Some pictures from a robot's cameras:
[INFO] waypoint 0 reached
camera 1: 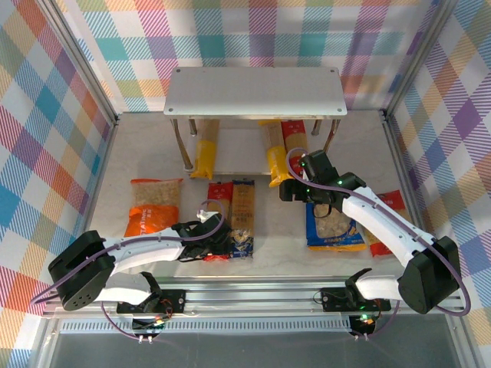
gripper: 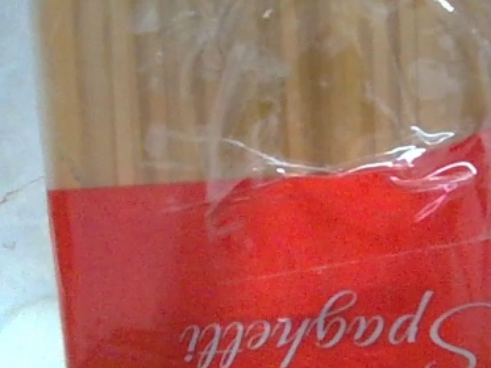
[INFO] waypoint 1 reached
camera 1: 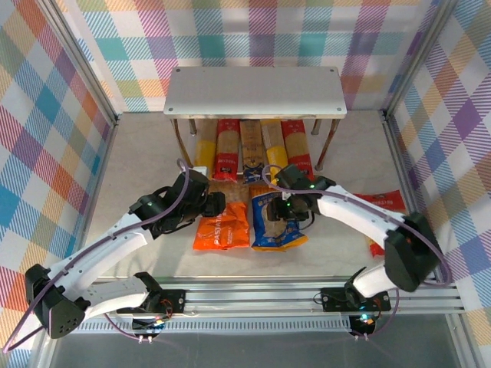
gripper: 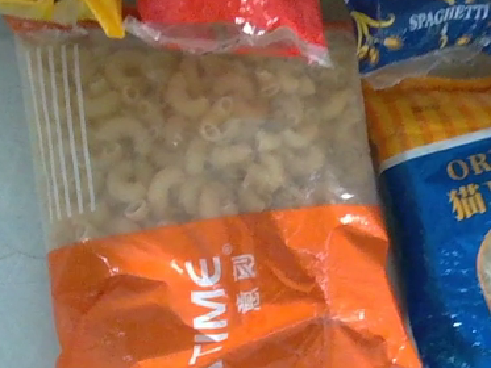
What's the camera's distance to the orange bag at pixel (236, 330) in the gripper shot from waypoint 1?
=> Estimated at 231 mm.
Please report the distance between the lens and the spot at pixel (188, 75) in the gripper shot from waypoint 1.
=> I'd estimate 253 mm.
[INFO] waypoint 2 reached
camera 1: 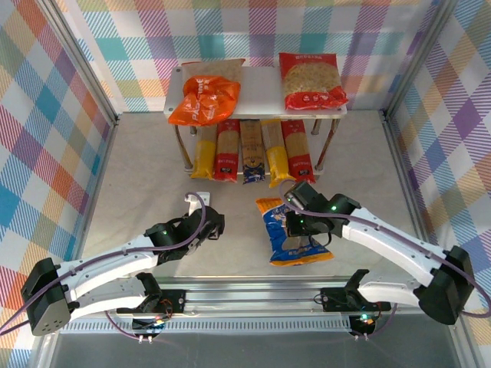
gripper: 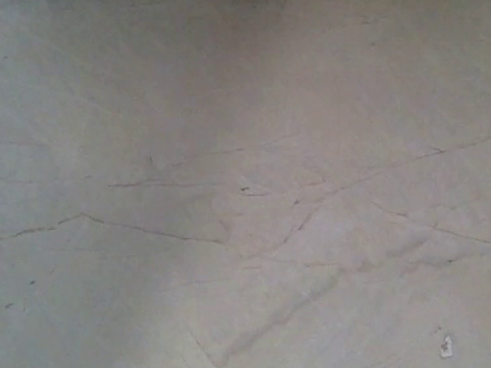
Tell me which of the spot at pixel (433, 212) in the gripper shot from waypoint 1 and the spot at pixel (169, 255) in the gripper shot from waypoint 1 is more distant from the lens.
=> The farther one is the spot at pixel (433, 212) in the gripper shot from waypoint 1.
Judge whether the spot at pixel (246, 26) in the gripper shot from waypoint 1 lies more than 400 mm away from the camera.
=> no
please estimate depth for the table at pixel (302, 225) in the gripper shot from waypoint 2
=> That's 225 mm.
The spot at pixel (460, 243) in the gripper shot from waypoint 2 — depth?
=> Approximately 224 mm.
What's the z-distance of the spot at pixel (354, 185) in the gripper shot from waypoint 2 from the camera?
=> The depth is 234 mm.
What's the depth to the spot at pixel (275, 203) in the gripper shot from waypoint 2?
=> 229 mm.
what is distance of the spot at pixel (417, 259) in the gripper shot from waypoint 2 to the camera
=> Roughly 221 mm.
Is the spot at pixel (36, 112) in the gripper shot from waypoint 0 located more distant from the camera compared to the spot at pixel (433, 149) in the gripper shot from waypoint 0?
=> yes
